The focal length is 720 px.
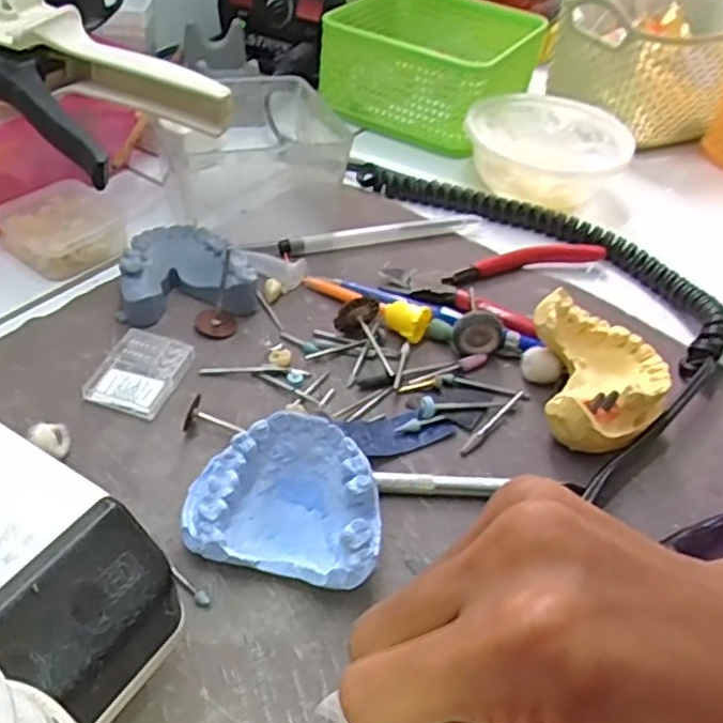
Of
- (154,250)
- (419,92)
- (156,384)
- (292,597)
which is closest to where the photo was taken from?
(292,597)

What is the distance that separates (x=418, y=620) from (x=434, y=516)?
0.398 feet

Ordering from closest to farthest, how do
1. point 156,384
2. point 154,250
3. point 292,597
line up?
point 292,597
point 156,384
point 154,250

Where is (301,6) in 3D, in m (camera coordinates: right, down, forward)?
(-0.045, -0.259, 0.545)

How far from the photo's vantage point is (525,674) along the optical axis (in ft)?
0.46

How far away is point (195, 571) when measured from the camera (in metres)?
0.26

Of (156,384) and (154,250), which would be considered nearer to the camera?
(156,384)

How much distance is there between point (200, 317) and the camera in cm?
35.6

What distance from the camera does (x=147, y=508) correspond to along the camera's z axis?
0.28m

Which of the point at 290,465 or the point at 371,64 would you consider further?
the point at 371,64

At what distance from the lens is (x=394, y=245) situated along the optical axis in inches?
17.13

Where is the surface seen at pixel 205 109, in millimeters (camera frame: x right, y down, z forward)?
(-83, -133, 387)

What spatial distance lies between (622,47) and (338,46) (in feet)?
0.64

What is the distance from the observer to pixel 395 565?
269 mm

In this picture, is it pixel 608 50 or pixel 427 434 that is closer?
pixel 427 434

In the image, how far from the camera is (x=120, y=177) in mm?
461

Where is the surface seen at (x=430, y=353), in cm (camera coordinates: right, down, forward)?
(3.4, -0.4, 36.5)

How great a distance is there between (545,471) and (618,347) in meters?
0.07

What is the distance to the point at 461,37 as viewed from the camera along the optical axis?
0.60 metres

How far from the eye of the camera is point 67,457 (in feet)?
0.94

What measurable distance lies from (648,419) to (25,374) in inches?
10.90

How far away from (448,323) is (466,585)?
213 mm

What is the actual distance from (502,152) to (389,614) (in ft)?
1.17
